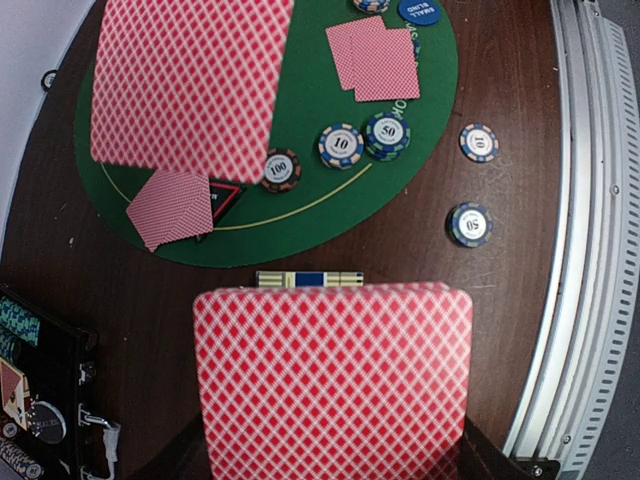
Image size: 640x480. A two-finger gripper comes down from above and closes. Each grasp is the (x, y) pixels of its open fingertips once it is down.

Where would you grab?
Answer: [[323, 180], [358, 122]]

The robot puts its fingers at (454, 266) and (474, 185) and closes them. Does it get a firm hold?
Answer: Yes

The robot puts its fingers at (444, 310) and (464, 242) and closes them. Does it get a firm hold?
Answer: No

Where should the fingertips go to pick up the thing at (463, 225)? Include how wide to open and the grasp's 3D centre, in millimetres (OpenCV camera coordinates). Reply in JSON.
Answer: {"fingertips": [[465, 269], [473, 184]], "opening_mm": 80, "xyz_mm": [128, -22, 287]}

